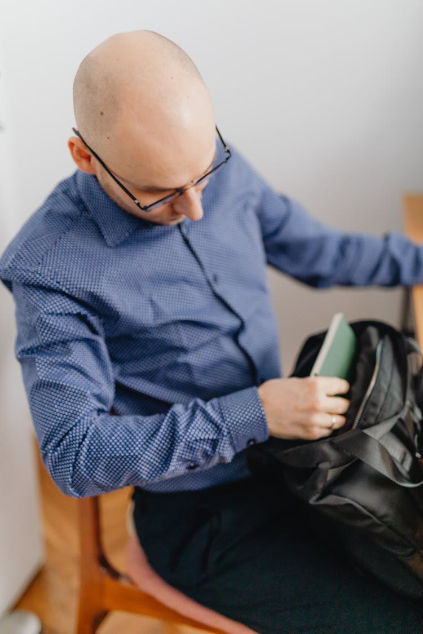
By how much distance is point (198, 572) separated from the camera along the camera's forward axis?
0.94 meters

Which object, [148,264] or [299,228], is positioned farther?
[299,228]

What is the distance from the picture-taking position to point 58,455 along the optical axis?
82 centimetres

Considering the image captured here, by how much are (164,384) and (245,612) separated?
1.18 ft

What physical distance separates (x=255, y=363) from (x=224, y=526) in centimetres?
26

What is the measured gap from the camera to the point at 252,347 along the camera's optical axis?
3.37 ft

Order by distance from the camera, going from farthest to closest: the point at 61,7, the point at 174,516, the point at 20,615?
the point at 20,615
the point at 174,516
the point at 61,7

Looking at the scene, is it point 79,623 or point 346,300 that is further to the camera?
point 346,300

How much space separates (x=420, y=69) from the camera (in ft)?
3.58

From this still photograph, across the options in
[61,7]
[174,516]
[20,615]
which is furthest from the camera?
[20,615]

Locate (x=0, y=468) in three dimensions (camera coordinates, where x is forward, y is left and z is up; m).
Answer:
(1.21, 0.42, -0.30)

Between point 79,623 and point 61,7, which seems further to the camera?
point 79,623

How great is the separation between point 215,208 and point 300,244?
0.78 ft

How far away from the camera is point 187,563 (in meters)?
0.96

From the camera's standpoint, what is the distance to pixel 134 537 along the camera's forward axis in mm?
1048

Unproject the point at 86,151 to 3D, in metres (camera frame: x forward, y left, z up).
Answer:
(0.79, 0.16, 0.21)

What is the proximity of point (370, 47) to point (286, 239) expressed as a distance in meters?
0.38

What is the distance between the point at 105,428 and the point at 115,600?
16.2 inches

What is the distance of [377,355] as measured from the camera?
0.90m

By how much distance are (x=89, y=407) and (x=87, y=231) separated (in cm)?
25

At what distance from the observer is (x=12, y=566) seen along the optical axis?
1.33m

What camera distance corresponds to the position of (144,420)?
87 centimetres

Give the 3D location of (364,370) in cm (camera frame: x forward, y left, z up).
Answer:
(90, -23, -8)
